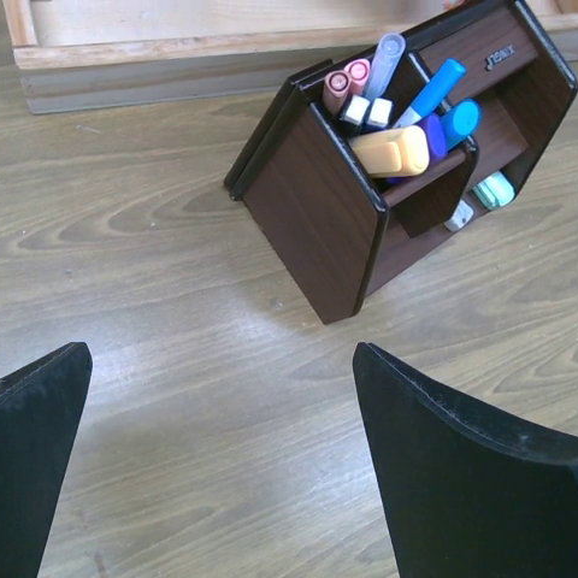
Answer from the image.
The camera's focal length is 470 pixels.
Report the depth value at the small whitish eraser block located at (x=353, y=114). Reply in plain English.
The camera is separated from the small whitish eraser block located at (x=353, y=114) by 23.4 centimeters.
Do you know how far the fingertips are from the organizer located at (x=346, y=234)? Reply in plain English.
The separation between the fingertips and the organizer located at (x=346, y=234) measures 15.4 centimeters.
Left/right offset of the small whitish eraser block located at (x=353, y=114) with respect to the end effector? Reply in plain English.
Centering the tool tip on the small whitish eraser block located at (x=353, y=114) calls for a sideways translation of 6.3 centimeters right.
